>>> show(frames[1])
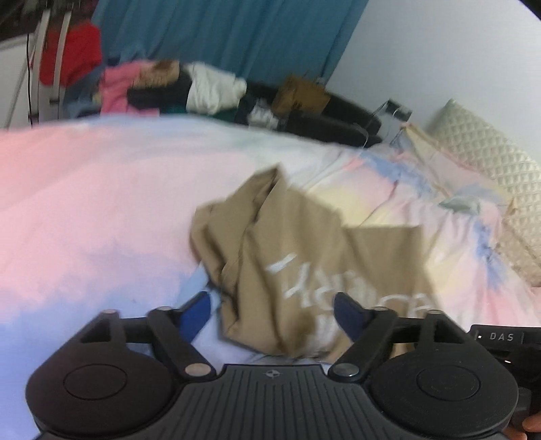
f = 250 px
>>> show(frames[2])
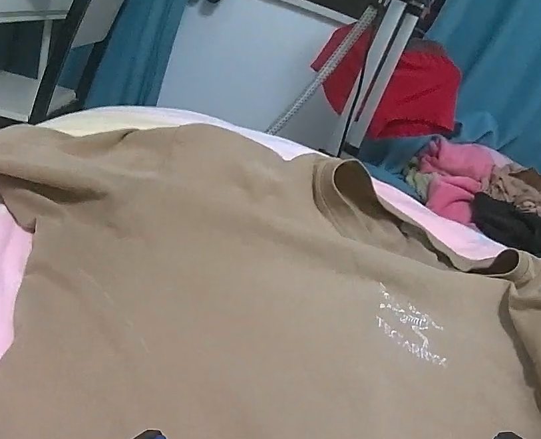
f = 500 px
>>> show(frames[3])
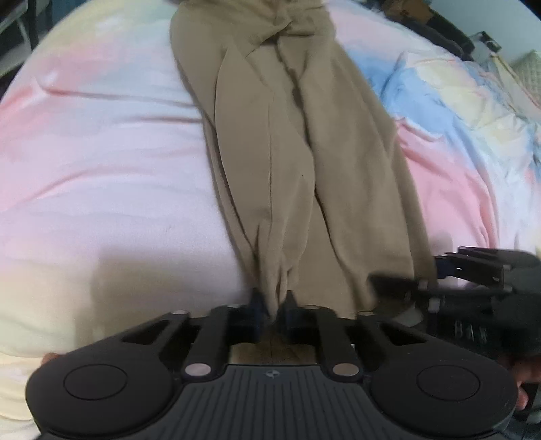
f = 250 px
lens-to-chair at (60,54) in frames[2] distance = 109.4 centimetres.
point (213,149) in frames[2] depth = 42.6 centimetres.
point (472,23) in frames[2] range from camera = 136.1 centimetres.
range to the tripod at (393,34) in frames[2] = 101.2 centimetres.
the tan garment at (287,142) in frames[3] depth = 17.3 centimetres.
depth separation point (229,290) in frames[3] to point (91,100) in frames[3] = 2.4 centimetres.
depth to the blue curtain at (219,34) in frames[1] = 112.7 centimetres.
